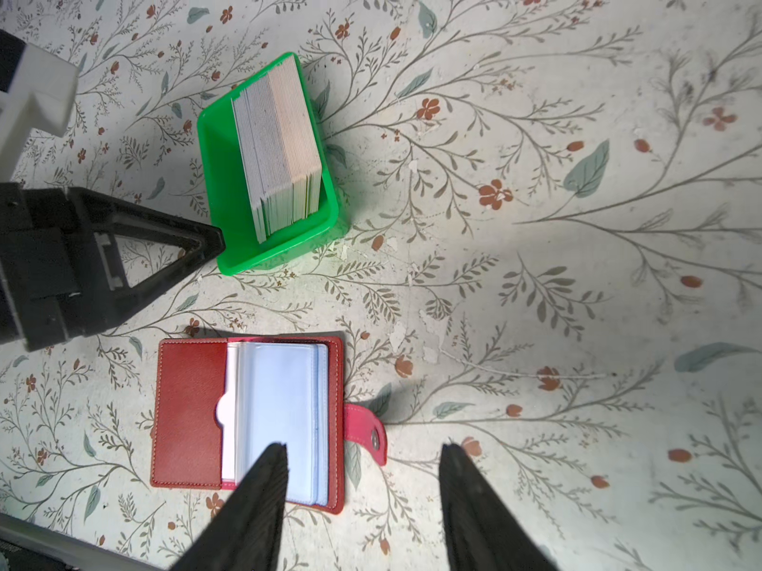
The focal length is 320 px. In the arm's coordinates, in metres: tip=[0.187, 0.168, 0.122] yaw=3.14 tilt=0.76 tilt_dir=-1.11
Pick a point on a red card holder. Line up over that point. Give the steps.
Red card holder: at (191, 359)
Spot straight below the gripper: (433, 401)
Gap right in the picture ~ -0.185 m
Gap up in the picture ~ 0.023 m
Picture right, in the arm's axes = (cos(yaw), sin(yaw)) = (cos(3.14), sin(3.14)) = (-1.000, 0.002)
Picture up, in the arm's axes = (-sin(yaw), cos(yaw)) = (-0.002, -1.000)
Move = gap right * picture right + gap up * picture up = -0.185 * (-1.000, 0.002) + 0.023 * (-0.002, -1.000) = (0.185, -0.023) m
Goal = tip + move = (0.187, 0.168) + (0.185, -0.023) = (0.372, 0.145) m
Length of the move = sqrt(0.185**2 + (-0.023)**2) = 0.186 m
Lined up before moving (within 0.02 m)? 0.186 >= 0.02, so no
